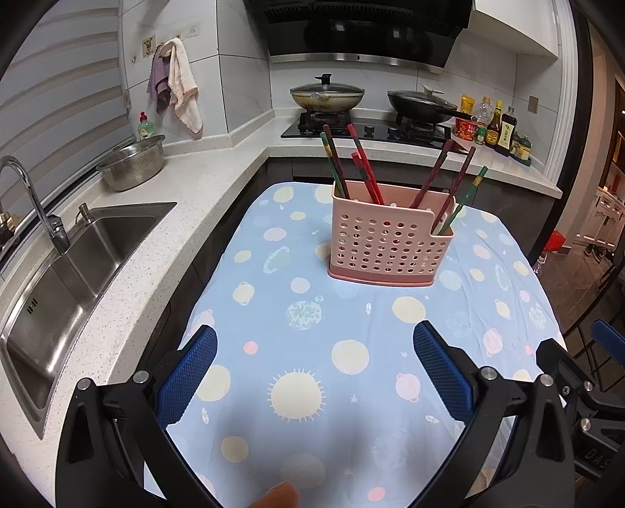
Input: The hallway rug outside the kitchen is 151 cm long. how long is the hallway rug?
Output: The hallway rug is 151 cm long.
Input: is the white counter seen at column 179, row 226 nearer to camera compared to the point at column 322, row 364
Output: No
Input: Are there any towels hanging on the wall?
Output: Yes, on the left wall.
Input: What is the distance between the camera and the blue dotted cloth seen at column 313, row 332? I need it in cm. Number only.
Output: 31.5
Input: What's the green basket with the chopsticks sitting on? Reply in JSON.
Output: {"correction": "the basket is pink, not green", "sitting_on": "light blue patterned cloth"}
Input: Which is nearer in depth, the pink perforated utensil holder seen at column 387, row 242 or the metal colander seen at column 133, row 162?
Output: pink perforated utensil holder
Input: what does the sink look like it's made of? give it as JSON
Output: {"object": "sink", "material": "stainless steel"}
